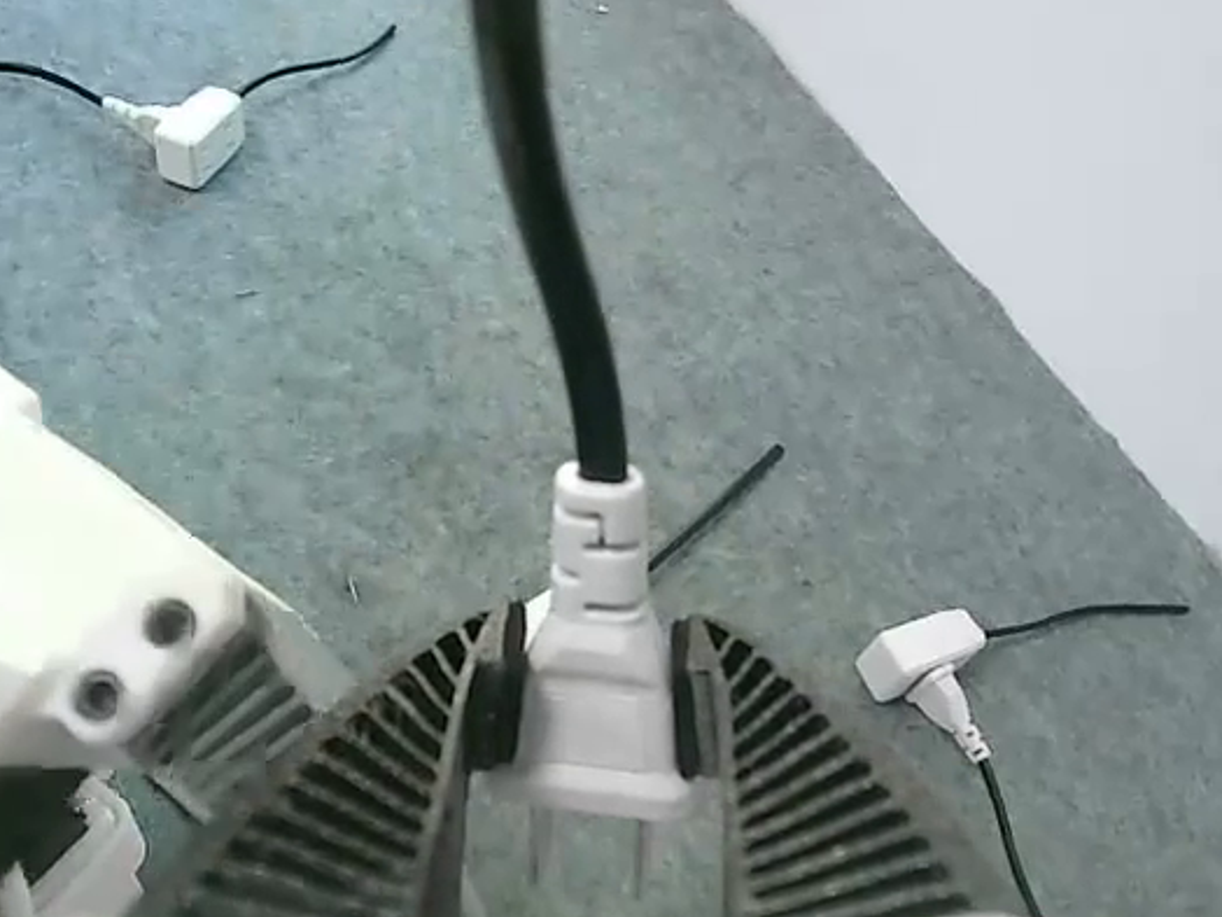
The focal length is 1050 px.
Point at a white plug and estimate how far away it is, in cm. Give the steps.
Location: (197, 134)
Endpoints: (172, 107), (180, 186)
Span in pixels = sqrt((180 - 172)^2 + (186 - 107)^2) = 79 px
True span ≈ 3.5 cm
Distance from the camera = focal length * true span / span in pixels = 1050 * 3.5 / 79 = 46.5 cm
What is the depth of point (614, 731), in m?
0.125
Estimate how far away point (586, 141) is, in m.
0.582
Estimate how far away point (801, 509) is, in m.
0.482
